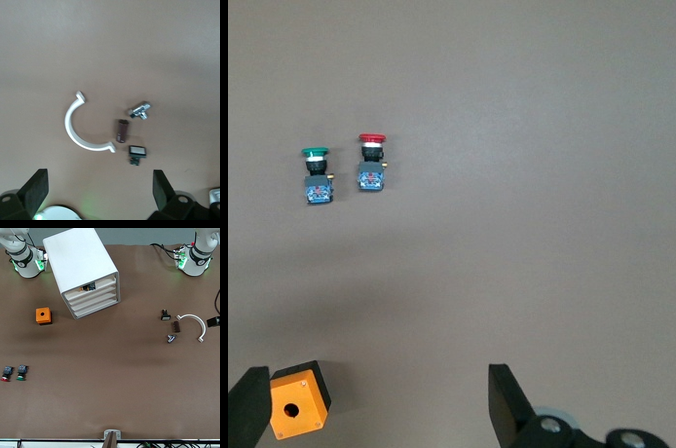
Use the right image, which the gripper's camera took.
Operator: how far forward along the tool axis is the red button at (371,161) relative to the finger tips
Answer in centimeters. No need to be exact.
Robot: Around 38 centimeters forward.
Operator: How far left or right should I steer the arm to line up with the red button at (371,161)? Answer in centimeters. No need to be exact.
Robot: 3 centimeters left, roughly.
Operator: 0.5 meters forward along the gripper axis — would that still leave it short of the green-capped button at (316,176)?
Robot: No
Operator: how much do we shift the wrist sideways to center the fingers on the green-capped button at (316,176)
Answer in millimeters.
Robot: 110 millimeters left, more or less.
